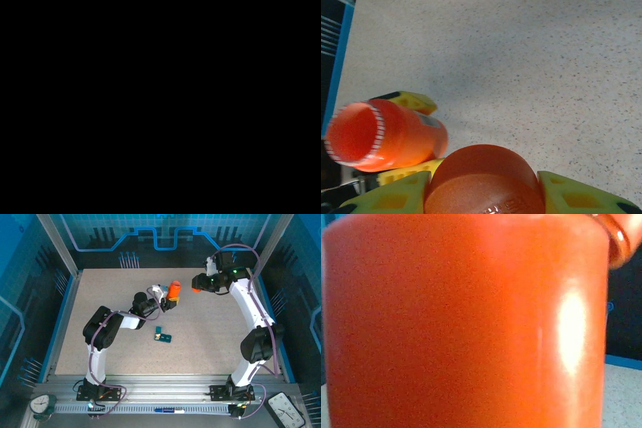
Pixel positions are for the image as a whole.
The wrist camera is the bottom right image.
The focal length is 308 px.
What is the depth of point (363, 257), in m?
0.046
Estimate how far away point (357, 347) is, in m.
0.048
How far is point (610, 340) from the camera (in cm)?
59.8
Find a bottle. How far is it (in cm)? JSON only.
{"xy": [459, 362], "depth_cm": 4.5}
